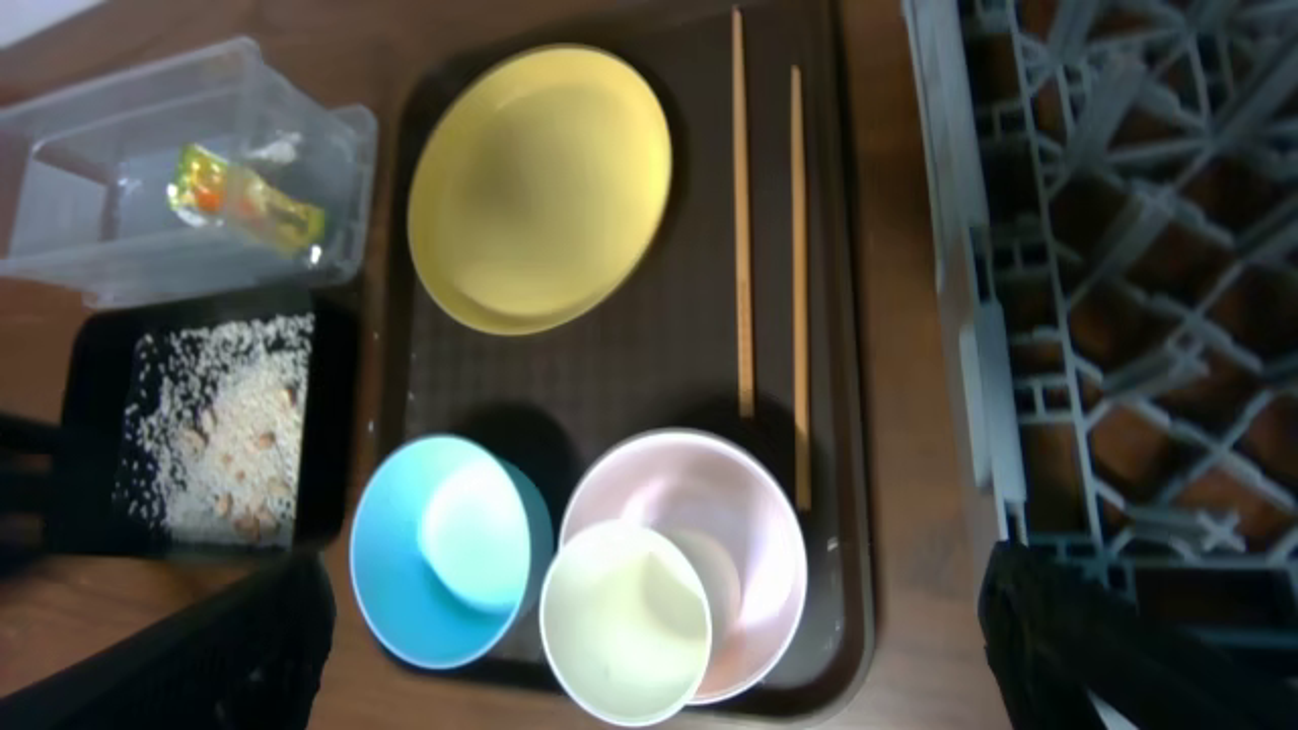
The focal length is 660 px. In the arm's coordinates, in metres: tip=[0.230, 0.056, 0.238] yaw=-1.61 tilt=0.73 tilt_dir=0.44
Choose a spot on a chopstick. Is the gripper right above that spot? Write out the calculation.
Chopstick: pixel (737, 43)
Spot straight below the gripper: (841, 532)
Offset right in the picture ≈ -0.042 m
Offset up in the picture ≈ 0.273 m
Picture right, in the arm's axes = (cos(yaw), sin(yaw)) = (cos(-1.61), sin(-1.61)) = (-0.039, -0.999)
Picture up, in the arm's axes = (-sin(yaw), cos(yaw)) = (0.999, -0.039)
Move = offset right × picture right + offset up × picture up = -0.042 × (-0.039, -0.999) + 0.273 × (0.999, -0.039) = (0.274, 0.031) m
Goal = tip + move = (0.230, 0.056) + (0.274, 0.031) = (0.504, 0.087) m
Distance to move = √(0.274² + 0.031²) = 0.276 m
Lined up (within 0.02 m)? 0.276 ≥ 0.02, so no
